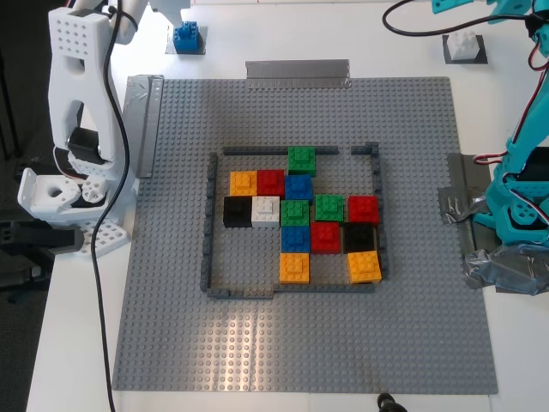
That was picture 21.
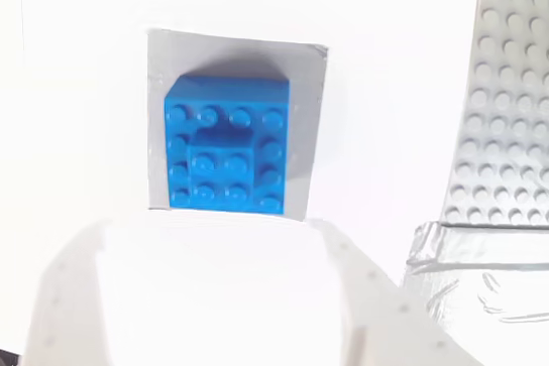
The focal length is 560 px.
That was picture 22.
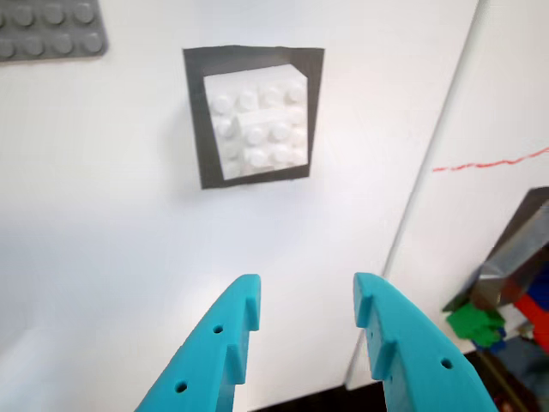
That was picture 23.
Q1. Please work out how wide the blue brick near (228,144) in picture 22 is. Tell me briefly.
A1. Measured across, the blue brick near (228,144) in picture 22 comes to 0.031 m.

